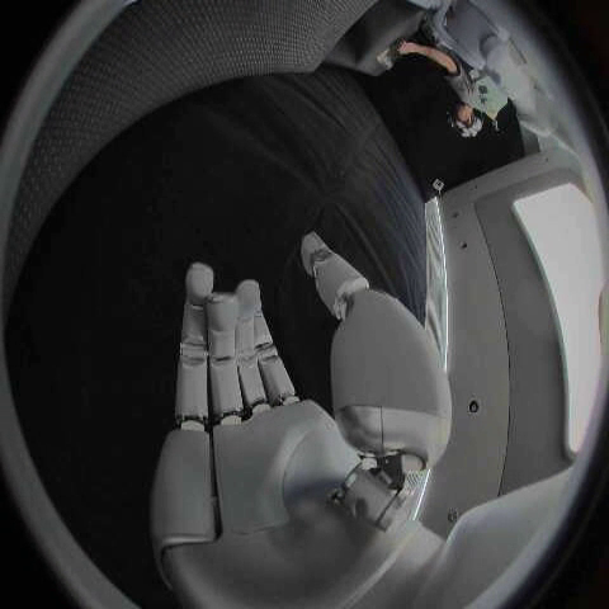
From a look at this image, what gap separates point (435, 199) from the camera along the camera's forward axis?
2.575 metres

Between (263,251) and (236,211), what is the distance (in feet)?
0.530

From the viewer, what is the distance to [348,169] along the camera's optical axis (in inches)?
42.02

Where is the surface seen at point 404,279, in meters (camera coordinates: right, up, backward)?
(0.996, 0.185, -1.464)

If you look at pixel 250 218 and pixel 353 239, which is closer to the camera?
pixel 250 218

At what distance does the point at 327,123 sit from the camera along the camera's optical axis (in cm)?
98.6

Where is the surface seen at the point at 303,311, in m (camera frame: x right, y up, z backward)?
(0.016, -0.026, -0.730)

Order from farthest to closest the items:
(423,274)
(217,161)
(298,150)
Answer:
(423,274)
(298,150)
(217,161)

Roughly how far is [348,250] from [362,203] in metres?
0.409

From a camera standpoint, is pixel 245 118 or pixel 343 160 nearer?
pixel 245 118

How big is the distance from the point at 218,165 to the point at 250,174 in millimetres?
136

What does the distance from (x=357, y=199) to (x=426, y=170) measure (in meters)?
2.680

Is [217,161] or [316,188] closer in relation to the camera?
[217,161]

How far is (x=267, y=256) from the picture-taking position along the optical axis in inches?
25.35

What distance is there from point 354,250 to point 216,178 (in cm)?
81.4

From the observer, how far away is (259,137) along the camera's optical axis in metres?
0.651

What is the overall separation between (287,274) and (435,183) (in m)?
3.615

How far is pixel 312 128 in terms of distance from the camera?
88.1 cm

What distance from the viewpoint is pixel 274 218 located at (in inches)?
26.74

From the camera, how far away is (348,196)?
1.027 m

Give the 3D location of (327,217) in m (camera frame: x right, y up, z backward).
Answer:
(0.152, 0.379, -0.889)

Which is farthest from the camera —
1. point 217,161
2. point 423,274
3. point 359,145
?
point 423,274

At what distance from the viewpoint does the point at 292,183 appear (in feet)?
2.469
